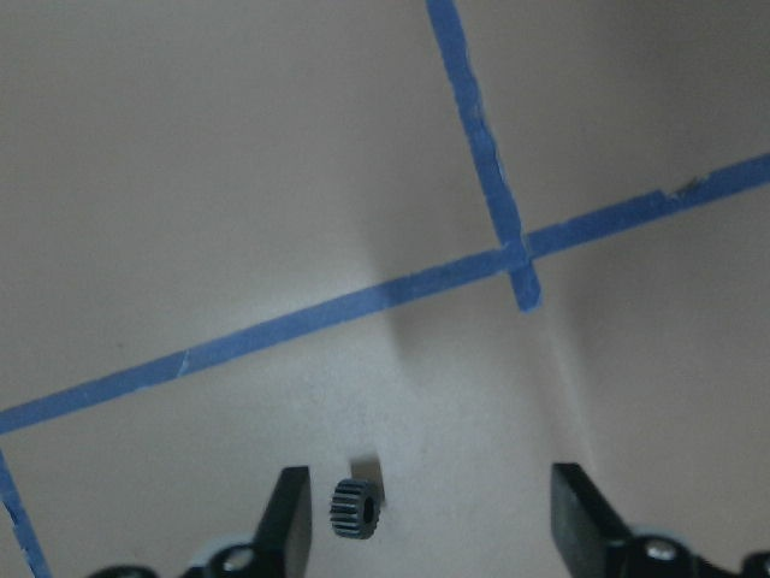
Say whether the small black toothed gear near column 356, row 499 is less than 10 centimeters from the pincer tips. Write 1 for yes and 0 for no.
1
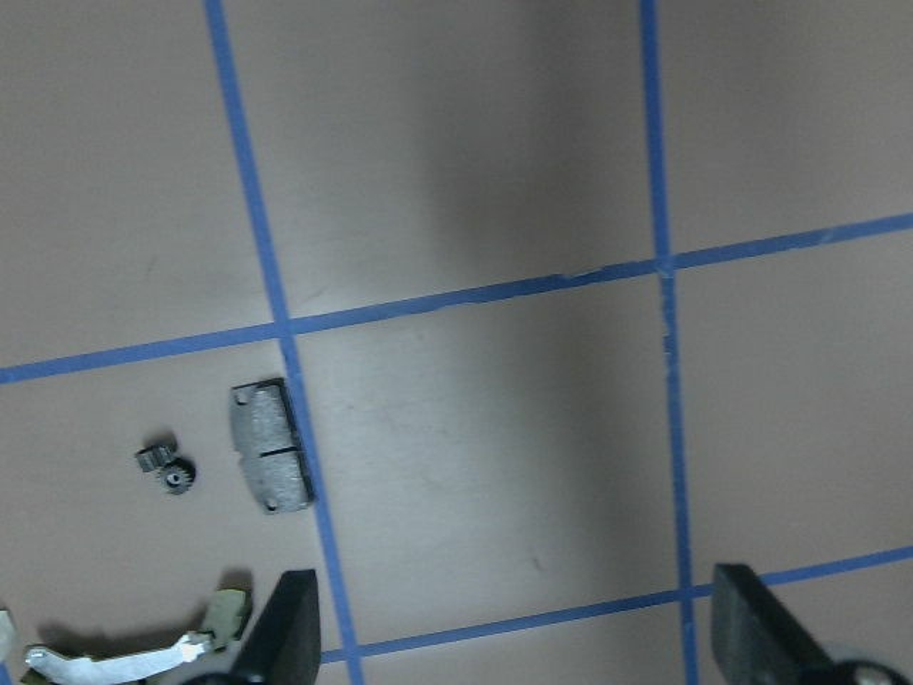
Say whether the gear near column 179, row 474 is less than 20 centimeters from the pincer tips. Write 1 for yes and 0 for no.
0
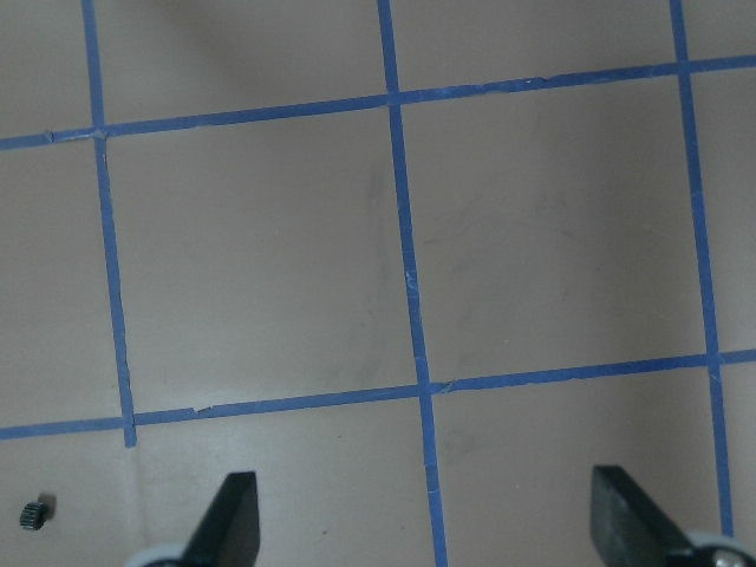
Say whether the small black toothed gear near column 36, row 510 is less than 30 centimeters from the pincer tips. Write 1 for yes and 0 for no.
0
